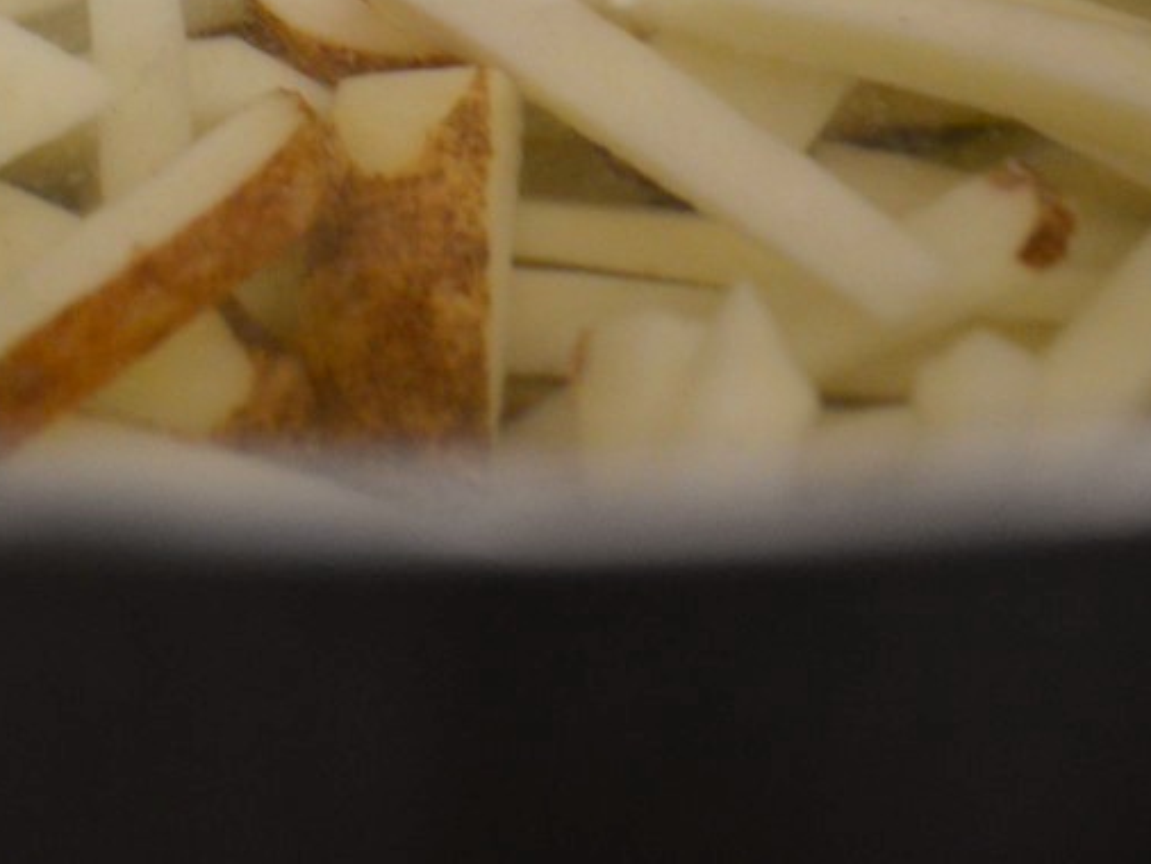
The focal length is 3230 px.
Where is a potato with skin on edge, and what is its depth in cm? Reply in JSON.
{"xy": [412, 260], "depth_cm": 28.8}
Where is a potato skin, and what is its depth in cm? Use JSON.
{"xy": [142, 298], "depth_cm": 27.5}
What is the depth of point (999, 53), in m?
0.30
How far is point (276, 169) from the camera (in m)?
0.29
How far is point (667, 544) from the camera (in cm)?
19.7
